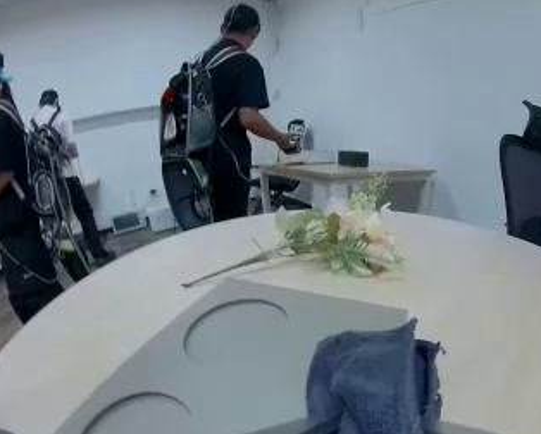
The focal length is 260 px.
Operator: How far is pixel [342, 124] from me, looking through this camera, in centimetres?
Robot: 282.8 cm
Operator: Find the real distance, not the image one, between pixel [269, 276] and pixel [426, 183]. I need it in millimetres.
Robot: 1899 mm
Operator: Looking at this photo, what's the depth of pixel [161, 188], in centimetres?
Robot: 384.6 cm
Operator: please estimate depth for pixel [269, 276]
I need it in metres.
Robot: 0.368 m
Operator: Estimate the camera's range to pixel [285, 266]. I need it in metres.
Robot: 0.394 m
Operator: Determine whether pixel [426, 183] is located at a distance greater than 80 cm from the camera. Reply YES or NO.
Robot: YES
